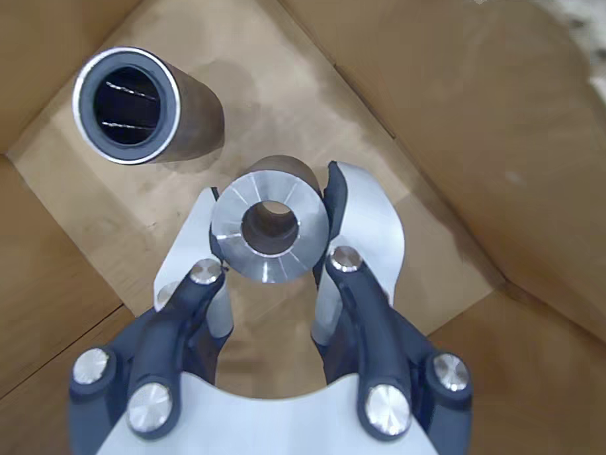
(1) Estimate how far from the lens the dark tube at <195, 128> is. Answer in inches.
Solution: It's 6 in away.
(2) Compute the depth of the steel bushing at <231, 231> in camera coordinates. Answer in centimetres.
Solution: It's about 10 cm away.
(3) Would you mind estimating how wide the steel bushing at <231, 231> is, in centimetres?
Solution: Approximately 4 cm.
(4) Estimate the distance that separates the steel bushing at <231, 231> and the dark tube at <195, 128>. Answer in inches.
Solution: Best guess: 3 in.
